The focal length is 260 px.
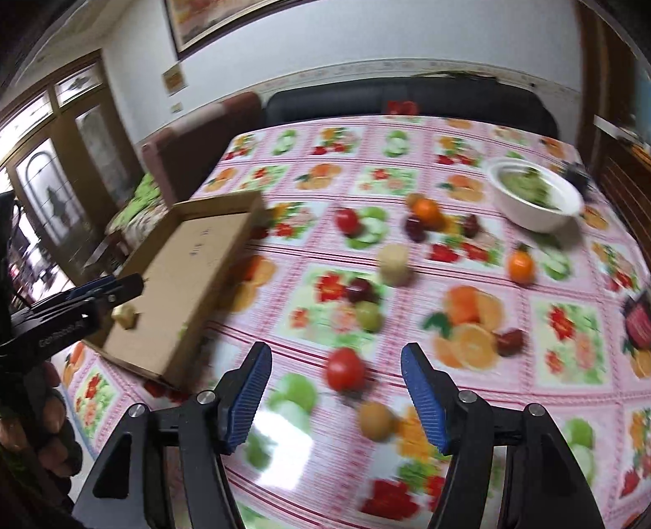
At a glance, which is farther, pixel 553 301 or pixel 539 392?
pixel 553 301

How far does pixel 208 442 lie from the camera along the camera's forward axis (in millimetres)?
53

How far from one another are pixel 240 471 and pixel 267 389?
7.6cm

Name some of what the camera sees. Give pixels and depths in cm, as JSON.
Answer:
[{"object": "bowl", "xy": [536, 211], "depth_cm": 20.9}, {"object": "tomato", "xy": [346, 369], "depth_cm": 16.7}, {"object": "brownish fruit", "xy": [376, 419], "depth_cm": 14.3}]

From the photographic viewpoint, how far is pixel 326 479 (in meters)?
0.129

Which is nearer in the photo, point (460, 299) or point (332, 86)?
point (460, 299)

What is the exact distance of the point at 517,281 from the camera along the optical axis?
205 mm

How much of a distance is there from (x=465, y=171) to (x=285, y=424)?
0.447 metres

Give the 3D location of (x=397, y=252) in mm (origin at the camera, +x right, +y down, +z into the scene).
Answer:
(67, -11, 233)

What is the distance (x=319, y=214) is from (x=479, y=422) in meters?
0.329

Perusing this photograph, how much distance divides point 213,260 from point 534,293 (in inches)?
15.31

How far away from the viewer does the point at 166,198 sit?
126.3cm

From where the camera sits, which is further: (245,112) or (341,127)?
(245,112)

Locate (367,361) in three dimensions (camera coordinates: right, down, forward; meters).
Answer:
(0.034, 0.078, 0.194)

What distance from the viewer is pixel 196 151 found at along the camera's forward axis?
1.259 m

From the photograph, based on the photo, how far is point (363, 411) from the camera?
150 millimetres

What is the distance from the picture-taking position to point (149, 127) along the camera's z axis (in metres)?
2.158

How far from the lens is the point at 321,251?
30.2 centimetres
